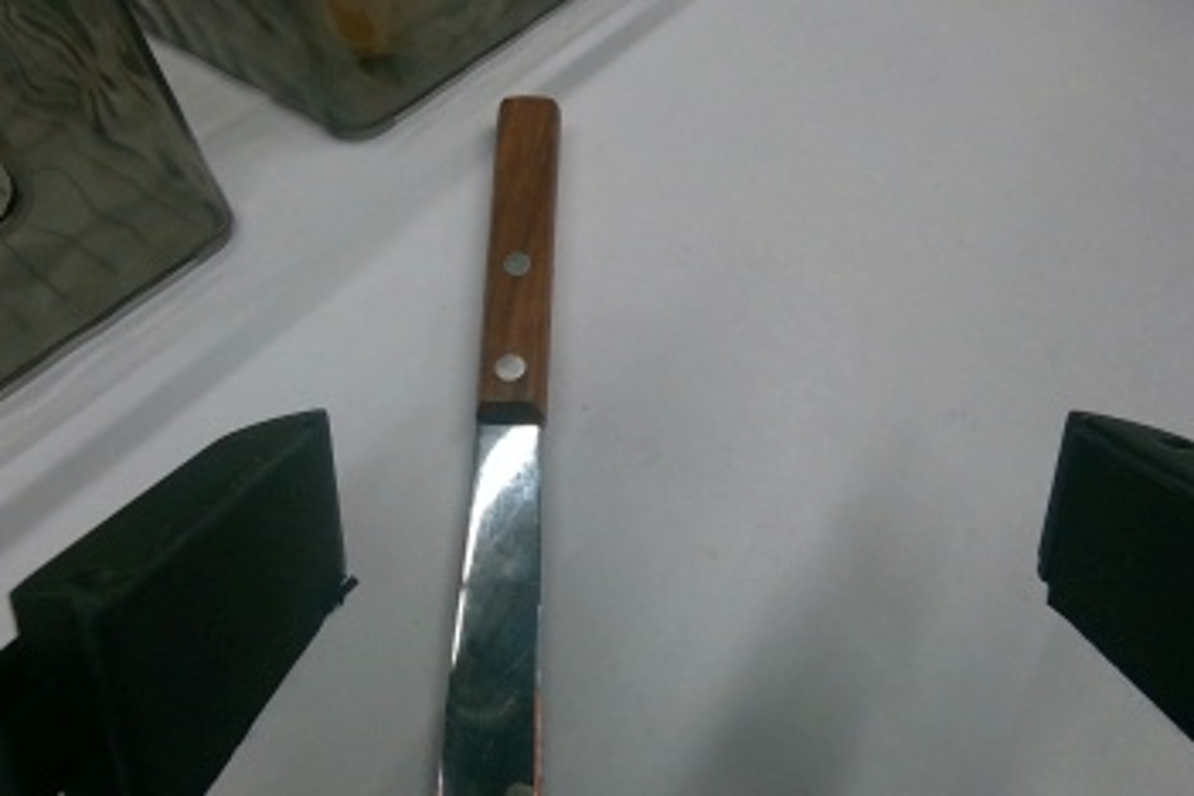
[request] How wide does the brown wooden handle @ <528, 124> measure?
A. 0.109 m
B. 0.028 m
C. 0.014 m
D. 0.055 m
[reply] C.
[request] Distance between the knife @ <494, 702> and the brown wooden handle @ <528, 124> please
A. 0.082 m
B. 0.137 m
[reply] B.
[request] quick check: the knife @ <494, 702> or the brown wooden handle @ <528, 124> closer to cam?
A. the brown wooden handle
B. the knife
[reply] B.
